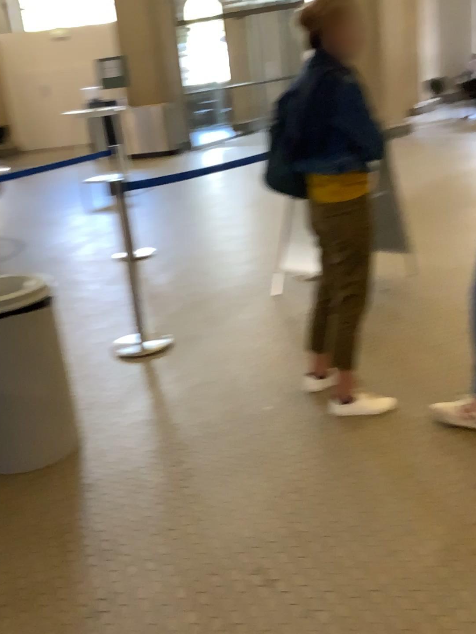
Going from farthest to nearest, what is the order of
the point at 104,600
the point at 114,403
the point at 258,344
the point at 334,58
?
1. the point at 258,344
2. the point at 114,403
3. the point at 334,58
4. the point at 104,600

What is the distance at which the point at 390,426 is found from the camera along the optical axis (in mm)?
2878

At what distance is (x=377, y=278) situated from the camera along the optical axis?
4750 mm

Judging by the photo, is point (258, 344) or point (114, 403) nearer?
point (114, 403)

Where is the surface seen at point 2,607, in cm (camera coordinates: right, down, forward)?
(-71, 87, 211)

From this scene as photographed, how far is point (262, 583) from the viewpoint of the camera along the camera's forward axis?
2.09 metres

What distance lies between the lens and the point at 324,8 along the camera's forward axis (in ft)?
8.41

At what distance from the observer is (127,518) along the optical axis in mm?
2476

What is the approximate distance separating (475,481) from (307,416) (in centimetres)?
80

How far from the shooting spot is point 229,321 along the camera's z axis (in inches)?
170

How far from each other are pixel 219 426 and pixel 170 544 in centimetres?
79

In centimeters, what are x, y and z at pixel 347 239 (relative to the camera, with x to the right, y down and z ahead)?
(44, -31, 283)

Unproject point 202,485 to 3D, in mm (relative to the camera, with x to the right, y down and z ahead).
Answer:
(-131, 627, 2621)

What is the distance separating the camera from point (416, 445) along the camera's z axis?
272 centimetres

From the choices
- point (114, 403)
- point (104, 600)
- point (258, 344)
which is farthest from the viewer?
point (258, 344)

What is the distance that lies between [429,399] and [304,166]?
115 cm

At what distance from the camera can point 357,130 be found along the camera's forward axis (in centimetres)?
270

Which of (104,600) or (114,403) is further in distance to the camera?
(114,403)

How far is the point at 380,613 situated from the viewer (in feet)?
6.33

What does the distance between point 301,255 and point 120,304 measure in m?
1.31

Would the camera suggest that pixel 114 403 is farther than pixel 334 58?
Yes

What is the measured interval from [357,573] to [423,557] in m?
0.21

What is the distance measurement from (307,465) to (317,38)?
1.60m
